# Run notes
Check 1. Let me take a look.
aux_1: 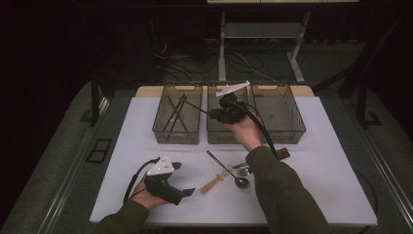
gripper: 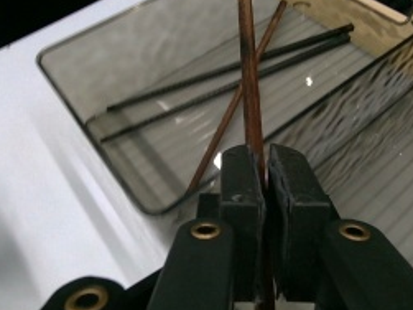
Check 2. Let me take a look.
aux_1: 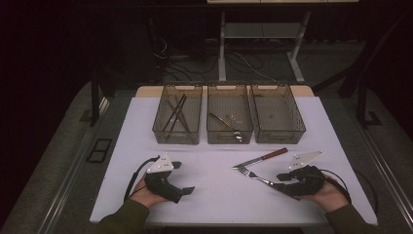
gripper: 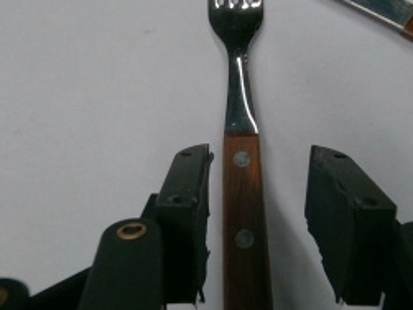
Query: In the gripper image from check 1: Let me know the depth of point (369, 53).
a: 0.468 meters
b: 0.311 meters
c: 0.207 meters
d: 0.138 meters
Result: b: 0.311 meters
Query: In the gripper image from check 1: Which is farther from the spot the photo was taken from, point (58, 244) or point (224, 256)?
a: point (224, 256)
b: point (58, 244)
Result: b: point (58, 244)
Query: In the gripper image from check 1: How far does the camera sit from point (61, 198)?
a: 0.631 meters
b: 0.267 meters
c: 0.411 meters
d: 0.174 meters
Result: b: 0.267 meters
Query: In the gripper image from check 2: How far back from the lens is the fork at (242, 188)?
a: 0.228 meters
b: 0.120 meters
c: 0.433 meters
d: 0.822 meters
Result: b: 0.120 meters
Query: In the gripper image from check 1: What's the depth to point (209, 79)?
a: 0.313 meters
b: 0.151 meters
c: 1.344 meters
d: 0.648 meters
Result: a: 0.313 meters
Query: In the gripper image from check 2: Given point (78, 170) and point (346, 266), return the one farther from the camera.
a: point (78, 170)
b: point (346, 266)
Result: a: point (78, 170)
